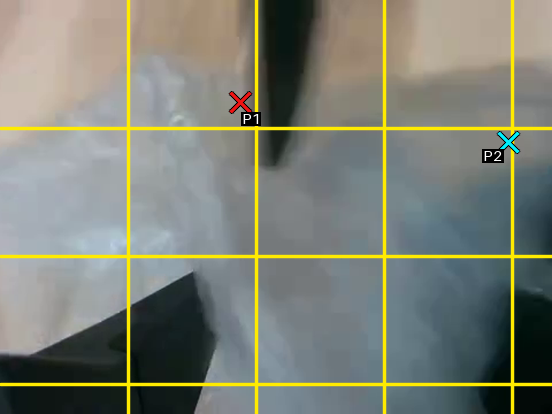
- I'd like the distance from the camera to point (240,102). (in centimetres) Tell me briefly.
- 18.7 centimetres from the camera.
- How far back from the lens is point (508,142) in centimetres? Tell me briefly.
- Roughly 18.7 centimetres from the viewpoint.
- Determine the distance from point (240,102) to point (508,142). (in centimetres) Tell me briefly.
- About 14.0 centimetres, straight-line.
